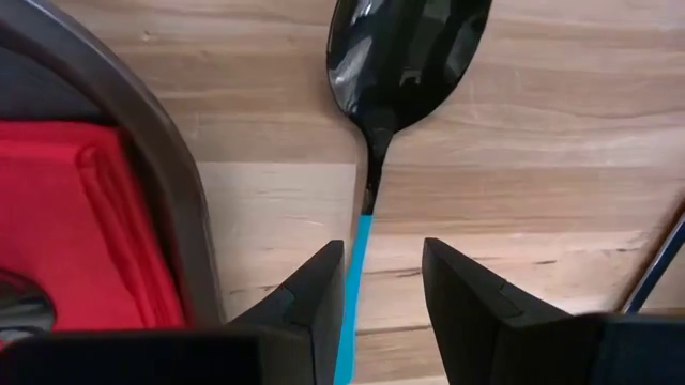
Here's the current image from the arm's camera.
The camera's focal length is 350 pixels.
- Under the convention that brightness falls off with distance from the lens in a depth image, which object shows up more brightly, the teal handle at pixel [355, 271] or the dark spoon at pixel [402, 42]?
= the dark spoon
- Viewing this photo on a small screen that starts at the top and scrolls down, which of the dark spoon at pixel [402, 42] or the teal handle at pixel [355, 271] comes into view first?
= the dark spoon
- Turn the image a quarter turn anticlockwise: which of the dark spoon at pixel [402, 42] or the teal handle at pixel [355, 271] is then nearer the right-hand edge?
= the teal handle
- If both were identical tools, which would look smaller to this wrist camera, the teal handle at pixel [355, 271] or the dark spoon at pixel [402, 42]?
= the teal handle
